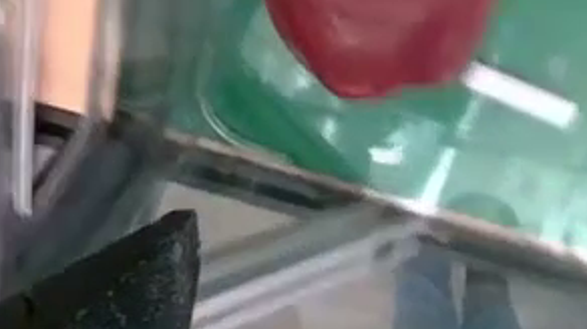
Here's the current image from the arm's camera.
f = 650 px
<question>Camera distance of pixel [519, 41] in mm? A rough figure will do.</question>
<answer>That's 201 mm.</answer>
<question>In the actual world, pixel [519, 41] is how far from pixel [423, 199] in mm? A rough figure will do.</question>
<answer>Looks like 71 mm.</answer>
<question>Measure pixel [571, 213] to pixel [330, 179], straight line. I need it in mm. A rough figure will do.</question>
<answer>Looks like 90 mm.</answer>
